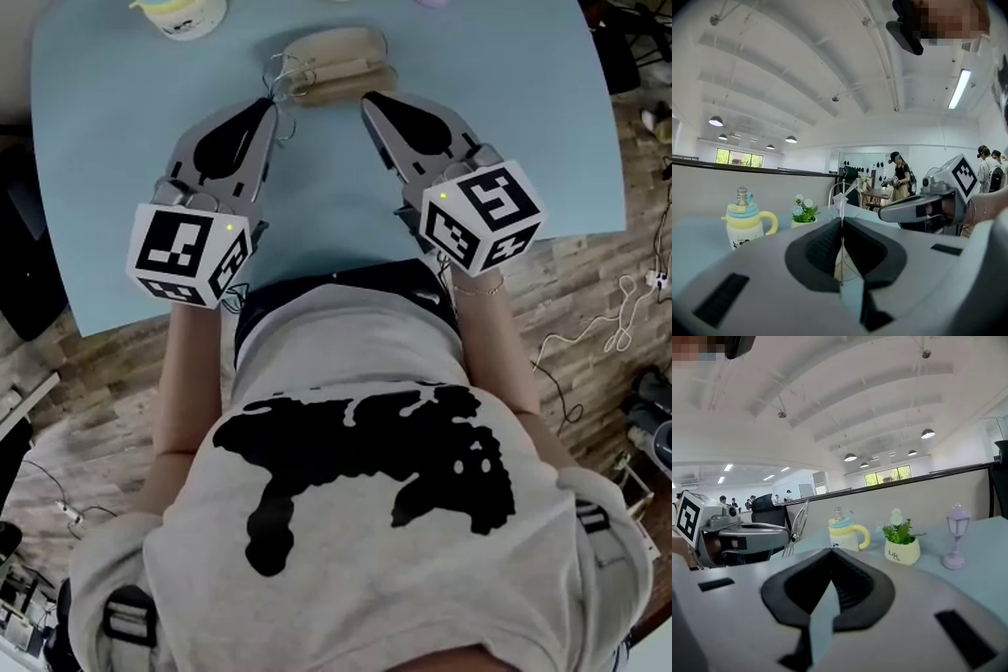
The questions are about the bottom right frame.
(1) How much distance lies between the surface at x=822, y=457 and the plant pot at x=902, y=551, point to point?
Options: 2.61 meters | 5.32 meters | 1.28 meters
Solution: 5.32 meters
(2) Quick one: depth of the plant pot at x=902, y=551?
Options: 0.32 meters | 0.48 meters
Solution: 0.32 meters
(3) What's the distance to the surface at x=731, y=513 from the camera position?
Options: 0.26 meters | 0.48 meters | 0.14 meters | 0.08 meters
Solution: 0.14 meters
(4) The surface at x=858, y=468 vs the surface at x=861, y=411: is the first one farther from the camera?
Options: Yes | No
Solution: Yes
